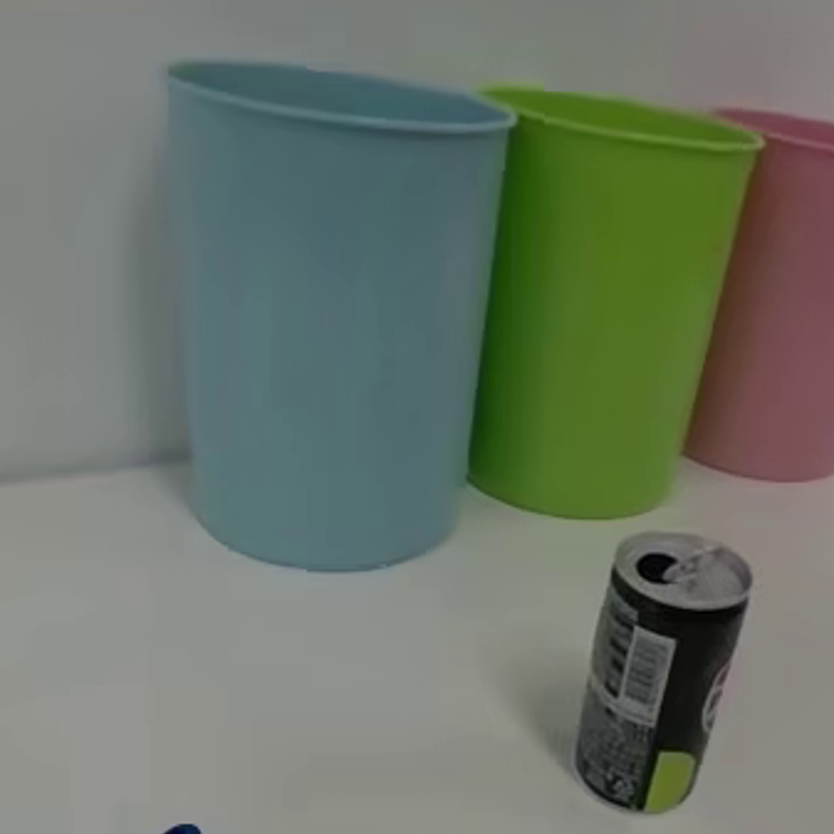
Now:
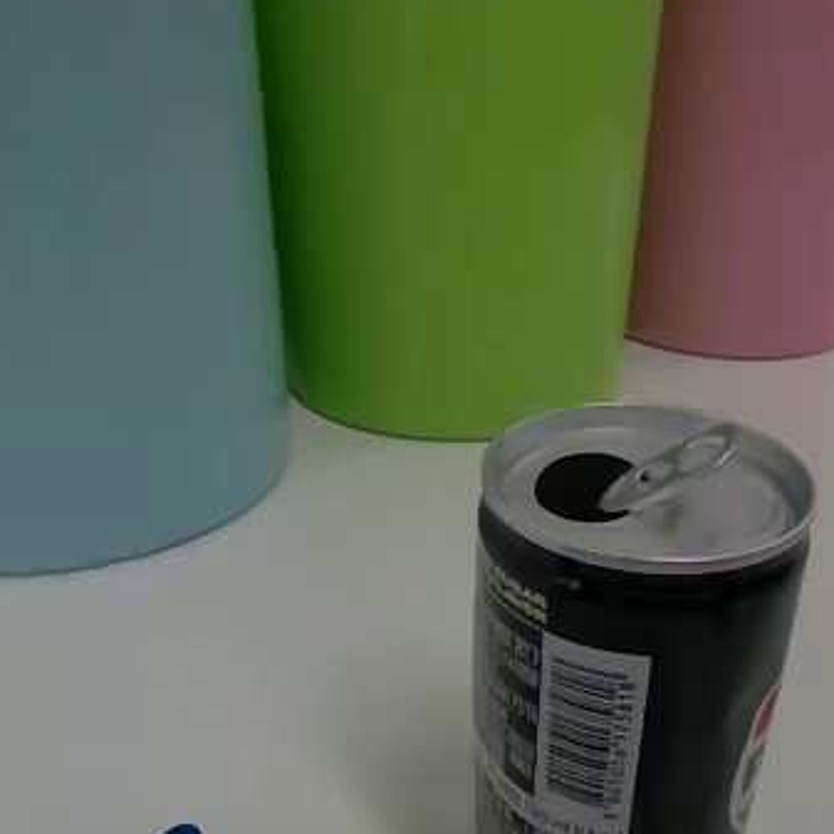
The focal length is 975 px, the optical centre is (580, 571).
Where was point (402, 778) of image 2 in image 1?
[535, 704]
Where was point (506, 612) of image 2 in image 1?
[618, 616]
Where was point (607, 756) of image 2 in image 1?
[652, 681]
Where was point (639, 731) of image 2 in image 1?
[667, 671]
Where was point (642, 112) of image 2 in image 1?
[708, 327]
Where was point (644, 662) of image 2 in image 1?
[673, 641]
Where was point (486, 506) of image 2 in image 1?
[615, 569]
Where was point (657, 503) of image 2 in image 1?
[686, 579]
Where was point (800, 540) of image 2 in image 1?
[743, 600]
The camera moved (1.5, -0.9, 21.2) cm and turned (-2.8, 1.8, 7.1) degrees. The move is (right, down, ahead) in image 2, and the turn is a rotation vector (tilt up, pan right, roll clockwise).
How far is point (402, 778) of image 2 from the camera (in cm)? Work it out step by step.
In image 1: (535, 704)
Lens distortion: small
Without the rotation = (535, 704) rotated by (2.8, -1.8, -7.1) degrees = (518, 662)
Parallax in x = 518 - 402 = 116 px
Pixels from centre = 518 - 580 = -62 px
Depth = (focal length * move right - pixels from centre * move ahead) / parallax = (975 * 1.5 - (-62) * 21.2) / 116 = (1462.5 - (-1314.4)) / 116 = 2776.9 / 116 = 23.9 cm
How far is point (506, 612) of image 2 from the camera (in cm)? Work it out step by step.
In image 1: (618, 616)
Lens distortion: small
Without the rotation = (618, 616) rotated by (2.8, -1.8, -7.1) degrees = (590, 565)
Parallax in x = 590 - 506 = 84 px
Pixels from centre = 590 - 580 = 10 px
Depth = (focal length * move right - pixels from centre * move ahead) / parallax = (975 * 1.5 - 10 * 21.2) / 84 = (1462.5 - 212) / 84 = 1250.5 / 84 = 14.9 cm
